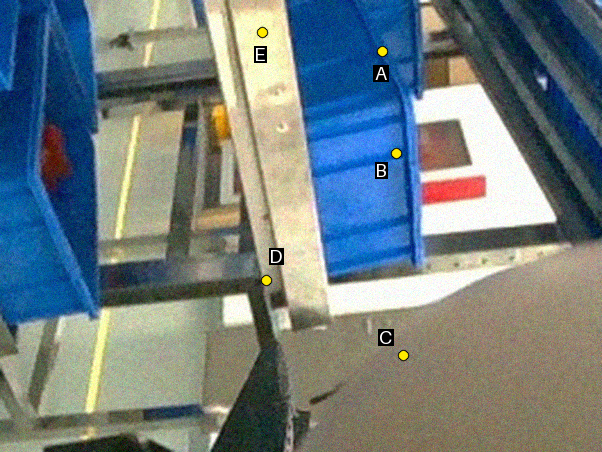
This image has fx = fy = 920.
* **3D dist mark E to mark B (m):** 0.29
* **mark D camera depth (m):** 1.35
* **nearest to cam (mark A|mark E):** mark E
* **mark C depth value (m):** 0.08
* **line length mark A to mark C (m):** 1.23
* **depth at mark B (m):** 1.24
